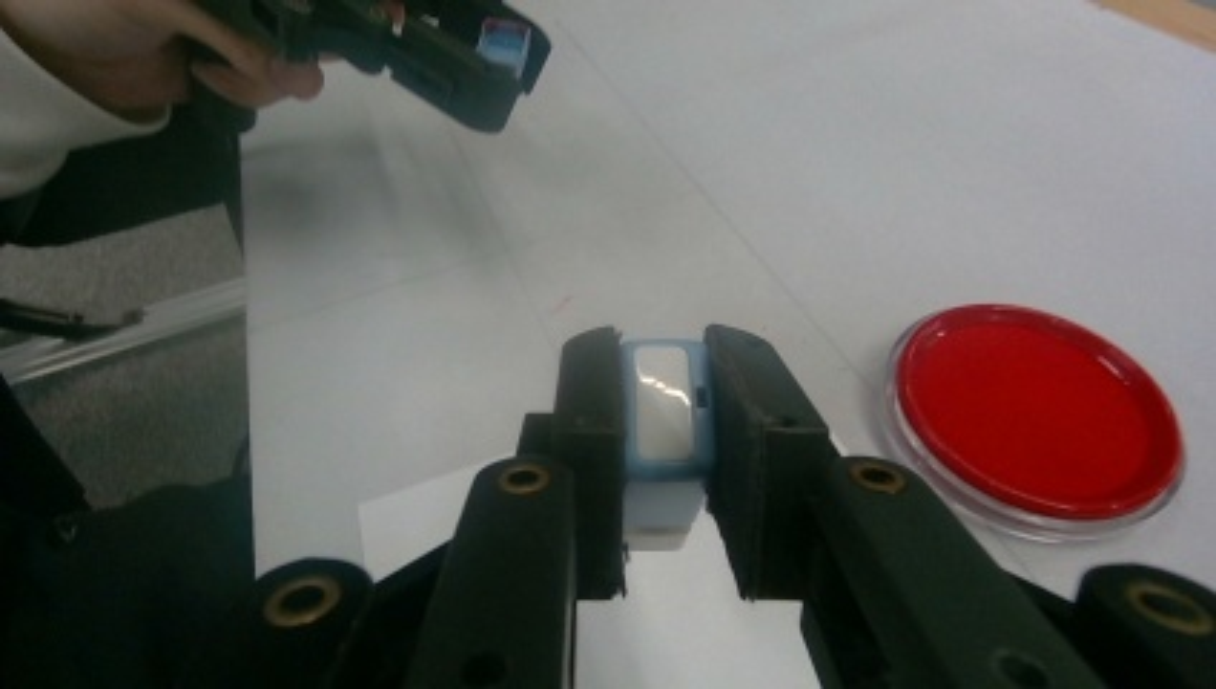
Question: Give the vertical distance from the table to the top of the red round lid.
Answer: Measured up from the table, the highest point of the red round lid is at 16 mm.

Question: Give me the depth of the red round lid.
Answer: The depth of the red round lid is 186 mm.

